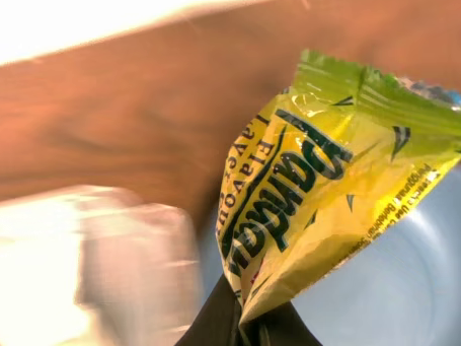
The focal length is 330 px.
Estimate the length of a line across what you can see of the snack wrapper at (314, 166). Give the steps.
Actual span ≈ 4.1 cm
Endpoints: (259, 113), (382, 231)
Span in pixels = √((382 - 259)² + (231 - 113)²) = 170 px
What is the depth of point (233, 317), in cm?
6.5
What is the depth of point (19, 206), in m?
0.28
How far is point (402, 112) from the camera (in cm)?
6.9
